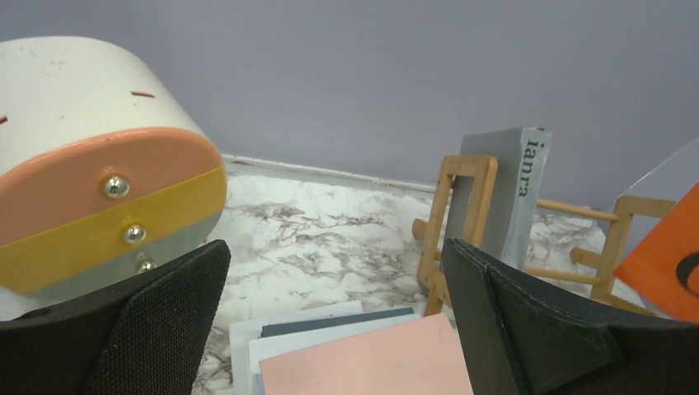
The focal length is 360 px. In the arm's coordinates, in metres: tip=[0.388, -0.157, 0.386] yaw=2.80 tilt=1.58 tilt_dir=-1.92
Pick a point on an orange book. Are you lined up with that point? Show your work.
Orange book: at (659, 269)
Spot straight below the gripper: (291, 349)
Offset right in the image ≈ 0.229 m
Offset up in the image ≈ 0.034 m
Image right, in the arm's axes = (cos(yaw), sin(yaw)) = (cos(2.80), sin(2.80)) = (-0.942, 0.335)
Image up, in the arm's axes = (-sin(yaw), cos(yaw)) = (-0.335, -0.942)
Move = offset right × image right + offset up × image up = 0.229 × (-0.942, 0.335) + 0.034 × (-0.335, -0.942) = (-0.227, 0.045) m
Target = tip + move = (0.388, -0.157) + (-0.227, 0.045) = (0.161, -0.112) m
Length of the move = √((-0.227)² + 0.045²) = 0.231 m
Lined up (within 0.02 m)? 0.231 ≥ 0.02, so no
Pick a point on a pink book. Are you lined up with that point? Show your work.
Pink book: at (401, 360)
Spot straight below the gripper: (291, 349)
Offset right in the image ≈ 0.081 m
Offset up in the image ≈ -0.003 m
Image right, in the arm's axes = (cos(yaw), sin(yaw)) = (cos(2.80), sin(2.80)) = (-0.942, 0.335)
Image up, in the arm's axes = (-sin(yaw), cos(yaw)) = (-0.335, -0.942)
Move = offset right × image right + offset up × image up = 0.081 × (-0.942, 0.335) + (-0.003) × (-0.335, -0.942) = (-0.075, 0.030) m
Target = tip + move = (0.388, -0.157) + (-0.075, 0.030) = (0.313, -0.127) m
Length of the move = √((-0.075)² + 0.030²) = 0.081 m
Lined up (within 0.02 m)? 0.081 ≥ 0.02, so no
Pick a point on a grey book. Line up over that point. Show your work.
Grey book: at (518, 146)
Spot straight below the gripper: (291, 349)
Offset right in the image ≈ 0.238 m
Offset up in the image ≈ 0.235 m
Image right, in the arm's axes = (cos(yaw), sin(yaw)) = (cos(2.80), sin(2.80)) = (-0.942, 0.335)
Image up, in the arm's axes = (-sin(yaw), cos(yaw)) = (-0.335, -0.942)
Move = offset right × image right + offset up × image up = 0.238 × (-0.942, 0.335) + 0.235 × (-0.335, -0.942) = (-0.303, -0.142) m
Target = tip + move = (0.388, -0.157) + (-0.303, -0.142) = (0.085, -0.299) m
Length of the move = √((-0.303)² + (-0.142)²) = 0.335 m
Lined up already (within 0.02 m)? 0.335 ≥ 0.02, so no
